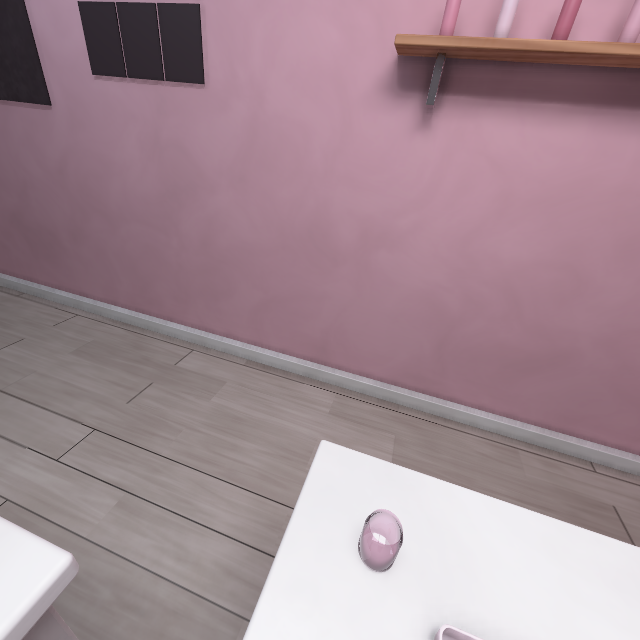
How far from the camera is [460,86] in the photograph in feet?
3.780

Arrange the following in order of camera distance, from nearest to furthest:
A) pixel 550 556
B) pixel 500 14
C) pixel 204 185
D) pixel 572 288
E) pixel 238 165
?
pixel 550 556
pixel 500 14
pixel 572 288
pixel 238 165
pixel 204 185

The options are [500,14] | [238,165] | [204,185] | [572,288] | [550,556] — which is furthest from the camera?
[204,185]

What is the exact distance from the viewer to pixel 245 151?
149.9 cm

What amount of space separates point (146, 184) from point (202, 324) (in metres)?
0.890

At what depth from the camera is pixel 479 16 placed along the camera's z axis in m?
1.057

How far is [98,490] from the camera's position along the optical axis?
1.228 meters

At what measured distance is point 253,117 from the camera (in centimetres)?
142.0

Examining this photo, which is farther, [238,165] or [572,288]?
[238,165]

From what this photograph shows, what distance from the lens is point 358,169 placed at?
138.2cm

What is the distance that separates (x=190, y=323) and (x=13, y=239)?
1538 millimetres

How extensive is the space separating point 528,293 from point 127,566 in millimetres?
1874

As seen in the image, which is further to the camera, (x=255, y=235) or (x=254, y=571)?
(x=255, y=235)

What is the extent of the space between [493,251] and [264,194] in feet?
3.660

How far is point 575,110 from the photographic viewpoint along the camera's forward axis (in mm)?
1087

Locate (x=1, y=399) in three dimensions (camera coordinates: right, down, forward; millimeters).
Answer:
(-1605, 401, 1558)

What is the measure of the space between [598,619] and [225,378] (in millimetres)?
1721

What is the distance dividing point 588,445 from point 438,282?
1.161 metres

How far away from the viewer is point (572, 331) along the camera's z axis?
4.618 feet

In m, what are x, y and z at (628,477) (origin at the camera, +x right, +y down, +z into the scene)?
(1.551, 0.792, 1.554)

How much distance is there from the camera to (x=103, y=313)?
228.9 centimetres

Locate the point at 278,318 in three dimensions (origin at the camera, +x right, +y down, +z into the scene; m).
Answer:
(-0.252, -0.009, 1.881)
